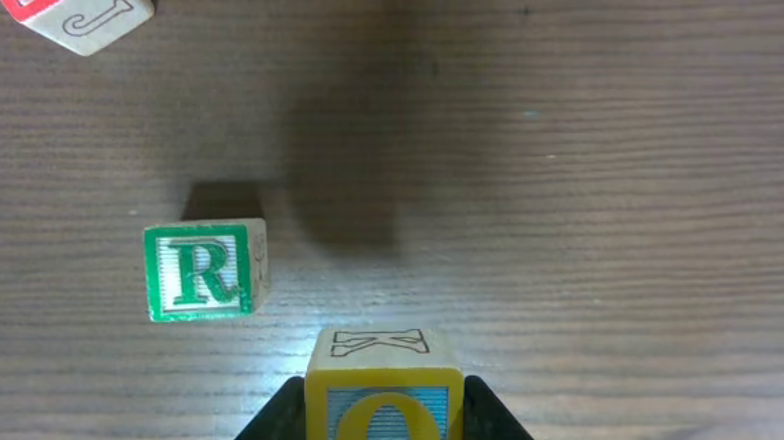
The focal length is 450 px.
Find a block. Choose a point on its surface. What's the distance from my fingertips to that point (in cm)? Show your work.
Where the fingertips would meet: pixel (371, 405), depth ≈ 9.5 cm
Block: pixel (383, 376), depth ≈ 7.9 cm
Forward = object depth - fingertip depth = 7.9 - 9.5 = -1.6 cm
Right of the fingertips ≈ 0.2 cm
Down from the fingertips ≈ -1.1 cm
Distance = √(forward² + right² + down²) = √((-1.6)² + 0.2² + (-1.1)²) = 2.0 cm
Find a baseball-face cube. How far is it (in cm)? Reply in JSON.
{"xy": [85, 25], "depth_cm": 13.2}
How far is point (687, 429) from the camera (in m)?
0.181
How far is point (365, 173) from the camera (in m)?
0.158
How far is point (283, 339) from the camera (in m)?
0.163
